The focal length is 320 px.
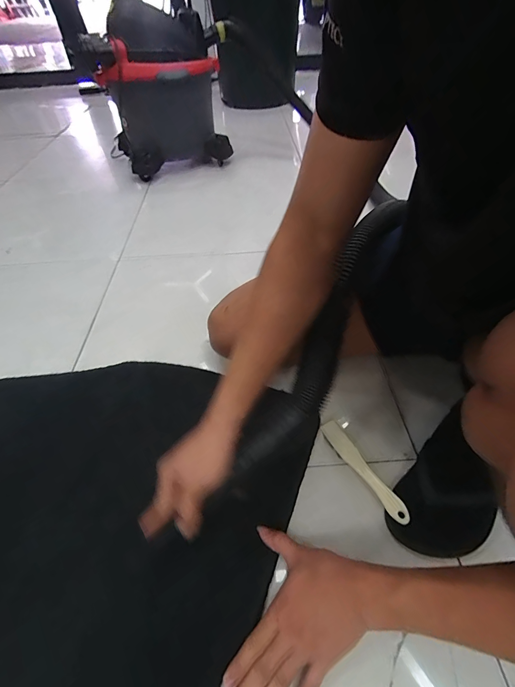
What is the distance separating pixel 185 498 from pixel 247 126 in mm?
1910

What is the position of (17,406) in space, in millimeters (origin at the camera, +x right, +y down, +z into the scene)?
(-422, 111, 563)

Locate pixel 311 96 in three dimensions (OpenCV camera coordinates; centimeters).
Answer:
(36.7, -167.5, 217.0)

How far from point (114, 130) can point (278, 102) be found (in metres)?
1.032

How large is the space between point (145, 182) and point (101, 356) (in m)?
0.877

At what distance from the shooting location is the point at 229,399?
1.247ft

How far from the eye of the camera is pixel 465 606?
0.894 feet

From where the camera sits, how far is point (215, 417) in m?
0.381

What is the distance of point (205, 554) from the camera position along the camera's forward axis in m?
0.413

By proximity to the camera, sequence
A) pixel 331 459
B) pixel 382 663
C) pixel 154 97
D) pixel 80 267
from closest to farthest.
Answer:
1. pixel 382 663
2. pixel 331 459
3. pixel 80 267
4. pixel 154 97

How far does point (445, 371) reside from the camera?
55.8 centimetres

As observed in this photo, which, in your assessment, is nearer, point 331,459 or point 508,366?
point 508,366

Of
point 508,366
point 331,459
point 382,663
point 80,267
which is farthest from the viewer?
point 80,267

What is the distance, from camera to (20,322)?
2.518 ft

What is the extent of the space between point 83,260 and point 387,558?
3.139ft

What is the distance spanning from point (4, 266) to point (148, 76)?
0.817 metres

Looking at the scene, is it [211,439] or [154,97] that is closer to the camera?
[211,439]

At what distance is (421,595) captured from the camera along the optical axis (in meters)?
0.293

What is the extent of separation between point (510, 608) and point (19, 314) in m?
0.978

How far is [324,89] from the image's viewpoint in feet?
0.898

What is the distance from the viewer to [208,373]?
59.7cm

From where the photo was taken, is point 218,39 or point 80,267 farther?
point 218,39

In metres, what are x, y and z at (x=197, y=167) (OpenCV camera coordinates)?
(-0.246, -0.717, 1.304)
